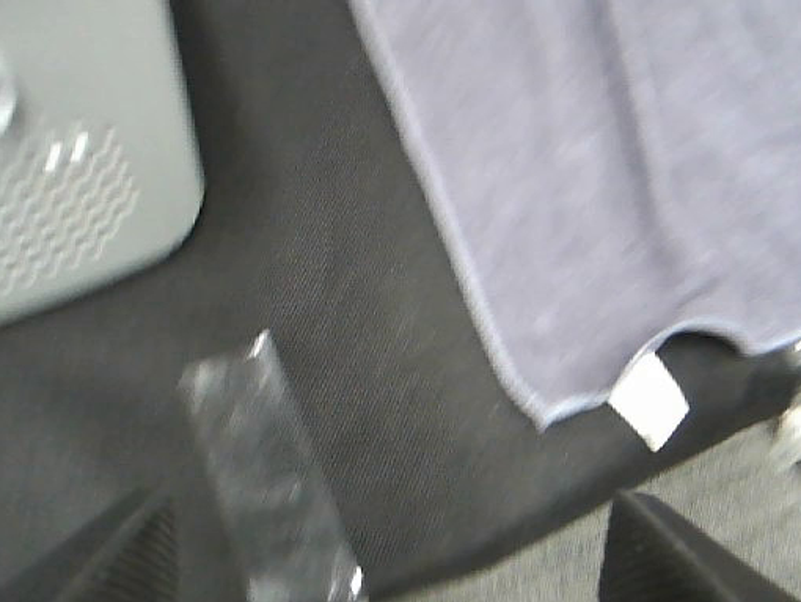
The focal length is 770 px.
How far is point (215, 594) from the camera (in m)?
0.325
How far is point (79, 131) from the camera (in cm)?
29.1
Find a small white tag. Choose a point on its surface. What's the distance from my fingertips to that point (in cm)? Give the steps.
Where the fingertips would meet: at (392, 546), depth ≈ 12.1 cm
Small white tag: at (649, 400), depth ≈ 37.4 cm
Forward = object depth - fingertip depth = 37.4 - 12.1 = 25.3 cm
Right of the fingertips ≈ 12.3 cm
Down from the fingertips ≈ -0.4 cm
Total distance = sqrt(forward^2 + right^2 + down^2) = sqrt(25.3^2 + 12.3^2 + (-0.4)^2) = 28.1 cm
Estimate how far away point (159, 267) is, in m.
0.393
